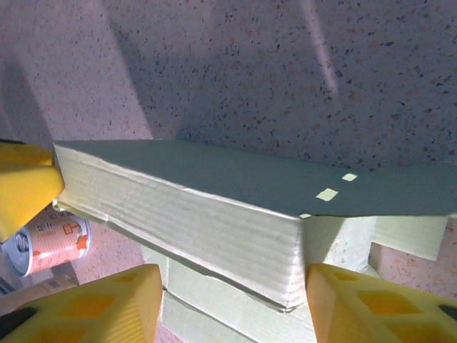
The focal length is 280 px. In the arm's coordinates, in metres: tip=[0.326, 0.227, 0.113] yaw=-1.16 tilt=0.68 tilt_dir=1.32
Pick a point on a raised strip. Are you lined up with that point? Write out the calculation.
Raised strip: pixel (215, 207)
Where the gripper would land, going straight down: (244, 270)
Error right in the picture ≈ -0.010 m
Error up in the picture ≈ 0.022 m
Picture right, in the arm's axes = (cos(yaw), sin(yaw)) = (cos(-1.16), sin(-1.16)) = (0.399, -0.917)
Picture up, in the arm's axes = (-sin(yaw), cos(yaw)) = (0.917, 0.399)
Move = error right × picture right + error up × picture up = -0.010 × (0.399, -0.917) + 0.022 × (0.917, 0.399) = (0.016, 0.018) m
Goal = tip + move = (0.326, 0.227) + (0.016, 0.018) = (0.342, 0.245) m
Length of the move = √(0.016² + 0.018²) = 0.024 m
Lined up (within 0.02 m)? 0.024 ≥ 0.02, so no
